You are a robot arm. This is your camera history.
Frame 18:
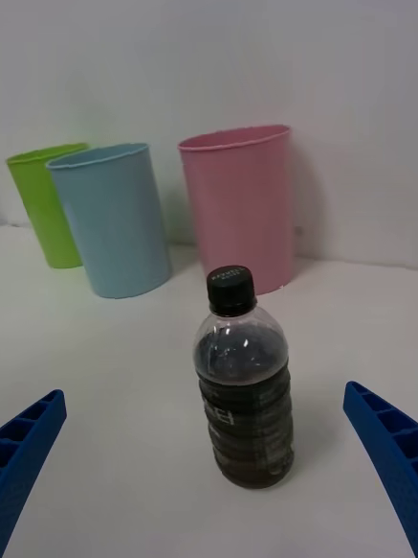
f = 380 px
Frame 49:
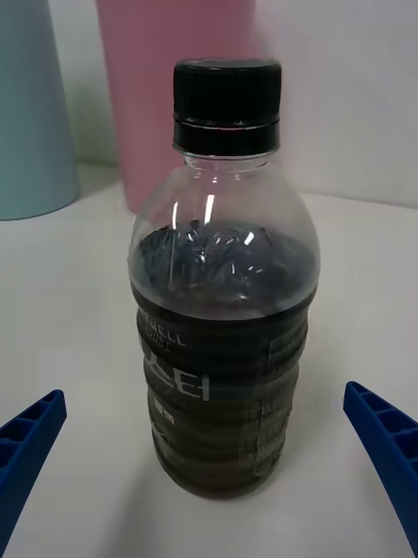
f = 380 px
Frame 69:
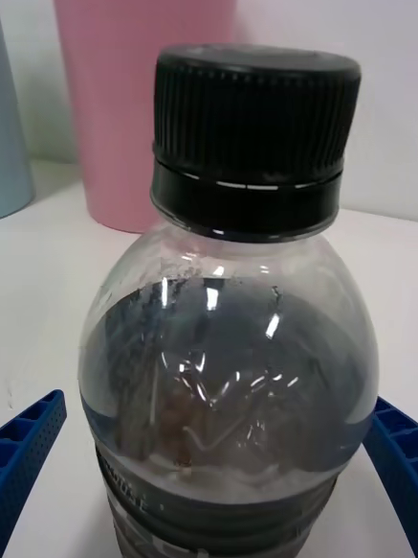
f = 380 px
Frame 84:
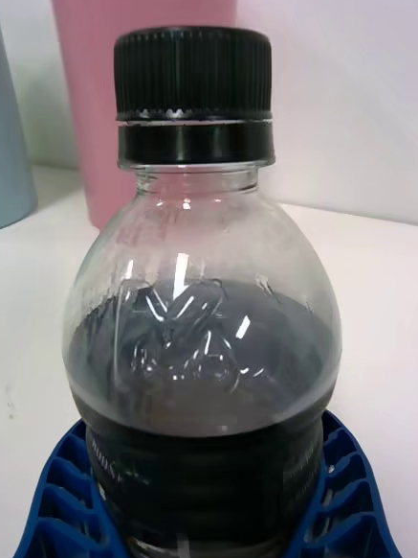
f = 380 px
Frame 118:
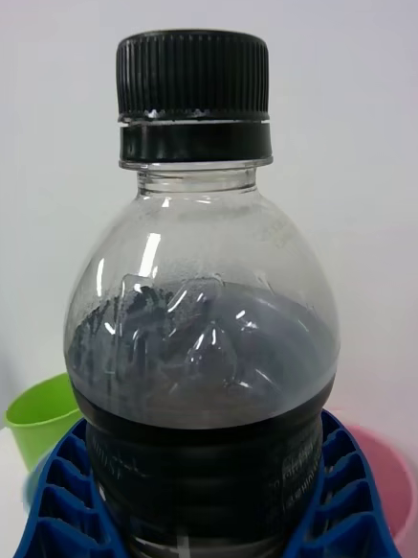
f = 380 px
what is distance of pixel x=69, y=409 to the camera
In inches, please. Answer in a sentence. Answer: The distance between the camera and pixel x=69, y=409 comes out to 24.3 in.
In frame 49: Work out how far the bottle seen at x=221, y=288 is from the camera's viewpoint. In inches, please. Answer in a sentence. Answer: Seen from the camera, the bottle seen at x=221, y=288 lies at a depth of 4.4 in.
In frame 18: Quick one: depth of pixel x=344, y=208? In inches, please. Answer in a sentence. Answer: Pixel x=344, y=208 appears at a camera distance of 23.2 in.
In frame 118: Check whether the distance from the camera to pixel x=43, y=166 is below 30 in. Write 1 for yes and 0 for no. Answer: 1
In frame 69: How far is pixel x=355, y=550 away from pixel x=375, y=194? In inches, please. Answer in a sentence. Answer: The estimated distance from pixel x=375, y=194 to pixel x=355, y=550 is 15.1 in.
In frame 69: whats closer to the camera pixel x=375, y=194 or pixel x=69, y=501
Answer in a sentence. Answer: Weighing pixel x=375, y=194 against pixel x=69, y=501 for camera distance, the nearer is pixel x=69, y=501.
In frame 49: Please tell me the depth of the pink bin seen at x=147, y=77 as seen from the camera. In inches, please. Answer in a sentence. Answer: The pink bin seen at x=147, y=77 sits 13.8 in from the camera.
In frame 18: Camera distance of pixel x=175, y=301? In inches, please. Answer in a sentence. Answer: The estimated depth of pixel x=175, y=301 from the camera is 23.2 in.
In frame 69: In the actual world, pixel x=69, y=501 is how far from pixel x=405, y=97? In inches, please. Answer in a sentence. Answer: The segment joining pixel x=69, y=501 and pixel x=405, y=97 has a length of 17.7 in.
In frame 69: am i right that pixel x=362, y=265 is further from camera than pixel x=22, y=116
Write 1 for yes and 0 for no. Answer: 0
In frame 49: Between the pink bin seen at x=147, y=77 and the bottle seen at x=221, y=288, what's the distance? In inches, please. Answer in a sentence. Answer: The bottle seen at x=221, y=288 lies at a distance from the pink bin seen at x=147, y=77 of about 12.3 in.
